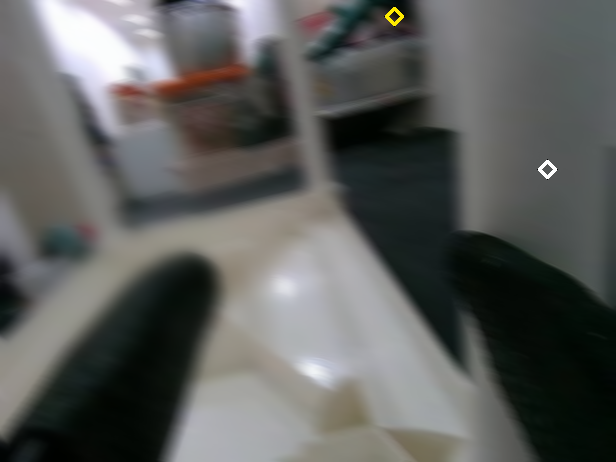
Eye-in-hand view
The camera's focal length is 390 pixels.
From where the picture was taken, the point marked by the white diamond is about 3.6 in away.
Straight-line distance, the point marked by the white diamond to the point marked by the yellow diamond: 44.2 in.
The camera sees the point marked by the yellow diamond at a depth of 41.4 in.
